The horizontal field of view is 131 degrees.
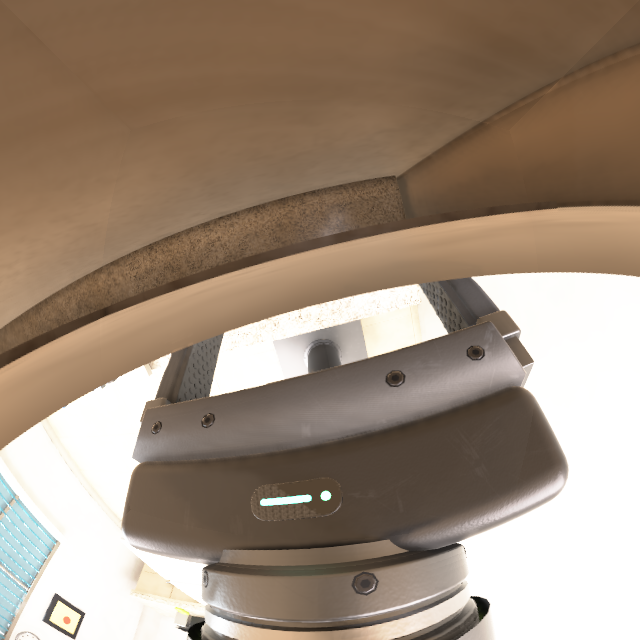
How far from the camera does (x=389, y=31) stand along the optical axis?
0.356 feet

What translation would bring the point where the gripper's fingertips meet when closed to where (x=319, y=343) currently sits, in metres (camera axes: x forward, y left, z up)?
(1.248, -0.004, -0.141)

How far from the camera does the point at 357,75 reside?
167mm

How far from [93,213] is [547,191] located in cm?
58.1

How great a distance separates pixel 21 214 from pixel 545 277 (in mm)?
998

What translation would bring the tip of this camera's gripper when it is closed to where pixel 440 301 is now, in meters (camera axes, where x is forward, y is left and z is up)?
(-0.049, -0.055, -0.016)

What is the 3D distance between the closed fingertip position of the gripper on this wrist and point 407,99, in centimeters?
24.0

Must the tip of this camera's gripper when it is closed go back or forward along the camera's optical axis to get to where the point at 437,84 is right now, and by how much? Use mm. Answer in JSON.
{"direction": "forward", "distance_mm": 33}

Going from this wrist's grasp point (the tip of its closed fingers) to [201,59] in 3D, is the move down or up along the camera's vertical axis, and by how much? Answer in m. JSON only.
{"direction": "up", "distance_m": 0.134}

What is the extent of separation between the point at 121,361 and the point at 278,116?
0.938 feet

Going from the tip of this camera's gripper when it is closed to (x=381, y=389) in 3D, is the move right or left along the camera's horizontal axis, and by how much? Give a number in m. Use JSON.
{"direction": "right", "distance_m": 0.021}

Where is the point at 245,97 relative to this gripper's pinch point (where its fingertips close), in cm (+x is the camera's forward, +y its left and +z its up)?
(1.7, 5.3, 15.5)

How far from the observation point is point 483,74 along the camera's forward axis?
15.7 cm

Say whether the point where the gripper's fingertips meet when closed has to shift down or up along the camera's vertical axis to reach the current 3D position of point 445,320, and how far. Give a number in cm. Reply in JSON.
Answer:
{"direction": "down", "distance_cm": 2.3}

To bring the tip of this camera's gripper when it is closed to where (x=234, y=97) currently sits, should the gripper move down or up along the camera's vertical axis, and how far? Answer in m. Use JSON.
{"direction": "up", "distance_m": 0.152}

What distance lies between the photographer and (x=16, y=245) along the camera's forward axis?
0.205 m

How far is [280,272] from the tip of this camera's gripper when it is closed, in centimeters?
9.3

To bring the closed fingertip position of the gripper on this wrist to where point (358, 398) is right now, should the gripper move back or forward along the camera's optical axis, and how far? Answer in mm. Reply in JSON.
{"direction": "back", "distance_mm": 91}

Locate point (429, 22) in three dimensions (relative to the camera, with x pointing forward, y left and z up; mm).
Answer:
(95, -70, 190)

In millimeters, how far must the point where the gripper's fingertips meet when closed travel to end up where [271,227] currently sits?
576
